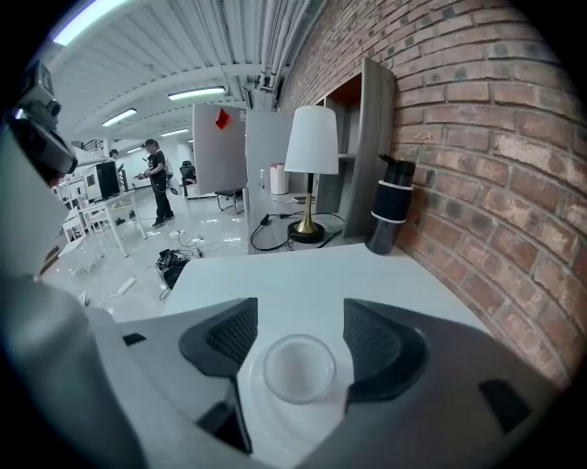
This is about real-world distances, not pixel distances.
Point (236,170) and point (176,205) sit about 3.24 metres from each other.
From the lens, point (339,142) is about 0.55 metres away.
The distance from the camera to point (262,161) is 1.40 metres.
